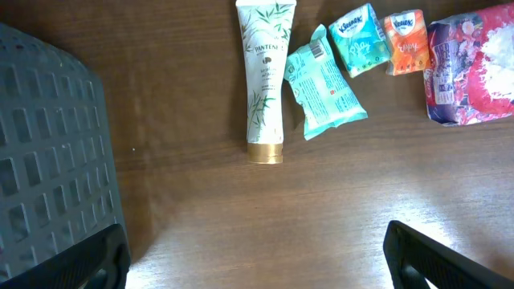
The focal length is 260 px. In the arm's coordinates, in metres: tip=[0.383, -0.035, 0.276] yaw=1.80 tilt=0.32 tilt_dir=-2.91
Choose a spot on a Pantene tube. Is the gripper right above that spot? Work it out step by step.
Pantene tube: at (265, 14)
Going straight down, the gripper lands at: (257, 147)
Offset right in the picture ≈ 0.009 m
Offset up in the picture ≈ 0.166 m
Picture right, in the arm's axes = (cos(yaw), sin(yaw)) = (cos(1.80), sin(1.80)) = (-0.227, 0.974)
Picture up, in the arm's axes = (-sin(yaw), cos(yaw)) = (-0.974, -0.227)
Move = offset right * picture right + offset up * picture up = 0.009 * (-0.227, 0.974) + 0.166 * (-0.974, -0.227) = (-0.164, -0.029) m
New position = tip + move = (0.383, -0.035) + (-0.164, -0.029) = (0.219, -0.064) m
Length of the move = sqrt((-0.164)^2 + (-0.029)^2) = 0.167 m
Lined up (within 0.02 m)? 0.167 >= 0.02, so no
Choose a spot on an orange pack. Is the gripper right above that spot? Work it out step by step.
Orange pack: at (404, 24)
Going straight down, the gripper lands at: (257, 147)
Offset right in the picture ≈ 0.185 m
Offset up in the picture ≈ 0.156 m
Picture right, in the arm's axes = (cos(yaw), sin(yaw)) = (cos(1.80), sin(1.80)) = (-0.227, 0.974)
Picture up, in the arm's axes = (-sin(yaw), cos(yaw)) = (-0.974, -0.227)
Move = offset right * picture right + offset up * picture up = 0.185 * (-0.227, 0.974) + 0.156 * (-0.974, -0.227) = (-0.194, 0.145) m
New position = tip + move = (0.383, -0.035) + (-0.194, 0.145) = (0.189, 0.110) m
Length of the move = sqrt((-0.194)^2 + 0.145^2) = 0.242 m
Lined up (within 0.02 m)? 0.242 >= 0.02, so no
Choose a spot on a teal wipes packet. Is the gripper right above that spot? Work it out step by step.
Teal wipes packet: at (325, 97)
Going straight down, the gripper lands at: (257, 147)
Offset right in the picture ≈ 0.086 m
Offset up in the picture ≈ 0.063 m
Picture right, in the arm's axes = (cos(yaw), sin(yaw)) = (cos(1.80), sin(1.80)) = (-0.227, 0.974)
Picture up, in the arm's axes = (-sin(yaw), cos(yaw)) = (-0.974, -0.227)
Move = offset right * picture right + offset up * picture up = 0.086 * (-0.227, 0.974) + 0.063 * (-0.974, -0.227) = (-0.081, 0.069) m
New position = tip + move = (0.383, -0.035) + (-0.081, 0.069) = (0.302, 0.034) m
Length of the move = sqrt((-0.081)^2 + 0.069^2) = 0.106 m
Lined up (within 0.02 m)? 0.106 >= 0.02, so no
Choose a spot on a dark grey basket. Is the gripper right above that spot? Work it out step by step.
Dark grey basket: at (59, 195)
Going straight down, the gripper lands at: (257, 147)
Offset right in the picture ≈ -0.185 m
Offset up in the picture ≈ -0.034 m
Picture right, in the arm's axes = (cos(yaw), sin(yaw)) = (cos(1.80), sin(1.80)) = (-0.227, 0.974)
Picture up, in the arm's axes = (-sin(yaw), cos(yaw)) = (-0.974, -0.227)
Move = offset right * picture right + offset up * picture up = -0.185 * (-0.227, 0.974) + (-0.034) * (-0.974, -0.227) = (0.075, -0.172) m
New position = tip + move = (0.383, -0.035) + (0.075, -0.172) = (0.458, -0.207) m
Length of the move = sqrt(0.075^2 + (-0.172)^2) = 0.188 m
Lined up (within 0.02 m)? 0.188 >= 0.02, so no
